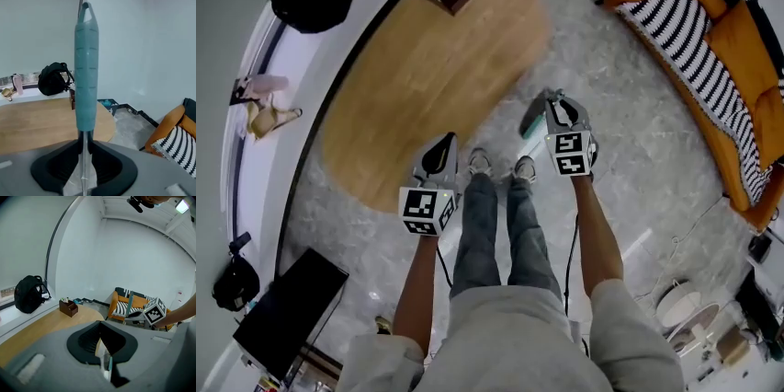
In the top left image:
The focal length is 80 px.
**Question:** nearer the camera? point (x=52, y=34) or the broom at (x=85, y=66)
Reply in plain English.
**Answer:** The broom at (x=85, y=66), I think.

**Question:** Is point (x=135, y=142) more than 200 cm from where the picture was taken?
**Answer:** No

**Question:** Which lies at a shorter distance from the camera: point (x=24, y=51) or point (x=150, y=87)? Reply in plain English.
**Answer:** I'd say point (x=24, y=51).

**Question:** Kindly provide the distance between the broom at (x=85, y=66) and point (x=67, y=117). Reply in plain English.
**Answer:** Close to 41 cm.

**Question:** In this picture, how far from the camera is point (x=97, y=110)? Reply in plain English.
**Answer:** Looks like 53 cm.

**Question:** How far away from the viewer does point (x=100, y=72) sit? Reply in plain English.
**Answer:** About 96 cm from the camera.

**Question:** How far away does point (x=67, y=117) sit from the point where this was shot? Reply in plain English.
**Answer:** It's 42 cm away.

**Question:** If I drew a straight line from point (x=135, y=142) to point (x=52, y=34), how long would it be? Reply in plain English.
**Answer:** Close to 167 cm.

